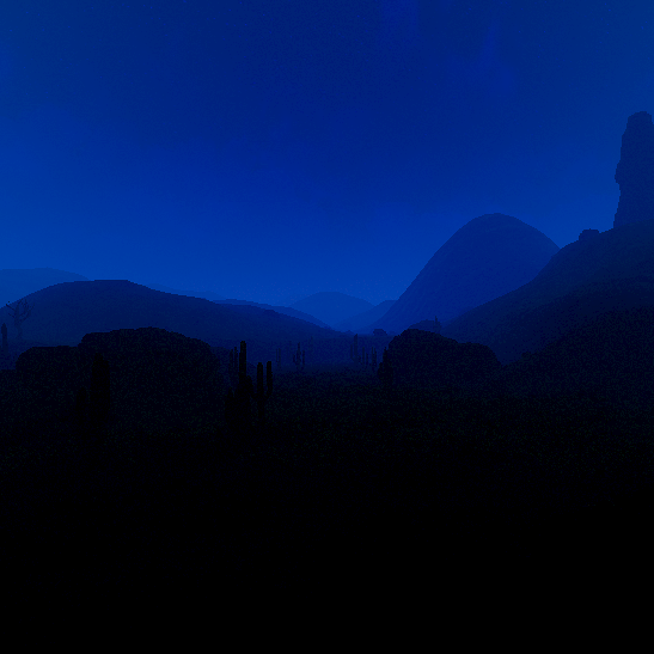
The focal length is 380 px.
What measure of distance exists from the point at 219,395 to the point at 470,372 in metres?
22.3

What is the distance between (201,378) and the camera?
26.3m

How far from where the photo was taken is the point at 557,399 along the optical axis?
22.9 meters

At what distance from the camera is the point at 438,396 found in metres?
25.3

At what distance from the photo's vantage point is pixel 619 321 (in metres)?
34.1

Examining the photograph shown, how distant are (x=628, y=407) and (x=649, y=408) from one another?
2.96ft

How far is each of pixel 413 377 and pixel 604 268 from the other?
4348 centimetres

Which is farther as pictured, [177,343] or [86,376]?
[177,343]

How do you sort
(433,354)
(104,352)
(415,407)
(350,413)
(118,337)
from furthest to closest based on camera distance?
(433,354) > (118,337) > (104,352) > (415,407) > (350,413)

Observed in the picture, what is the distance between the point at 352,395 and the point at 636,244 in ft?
203

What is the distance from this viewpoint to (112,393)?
22.2 meters

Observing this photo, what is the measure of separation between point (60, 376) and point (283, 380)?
19.1 m

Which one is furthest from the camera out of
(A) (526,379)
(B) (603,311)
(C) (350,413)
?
(B) (603,311)

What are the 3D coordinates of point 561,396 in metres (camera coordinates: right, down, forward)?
(15.02, 4.44, 24.00)

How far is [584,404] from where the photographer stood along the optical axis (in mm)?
21257

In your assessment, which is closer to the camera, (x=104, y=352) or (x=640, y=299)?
(x=104, y=352)

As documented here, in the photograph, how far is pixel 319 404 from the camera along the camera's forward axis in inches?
901

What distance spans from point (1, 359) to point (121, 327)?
102 ft

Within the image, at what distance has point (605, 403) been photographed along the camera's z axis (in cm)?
2137

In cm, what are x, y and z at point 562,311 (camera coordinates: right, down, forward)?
(2861, -188, 4586)

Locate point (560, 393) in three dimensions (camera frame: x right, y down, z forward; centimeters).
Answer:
(1511, 434, 2428)

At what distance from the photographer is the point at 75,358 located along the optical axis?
78.1 ft

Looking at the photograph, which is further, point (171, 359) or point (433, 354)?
point (433, 354)
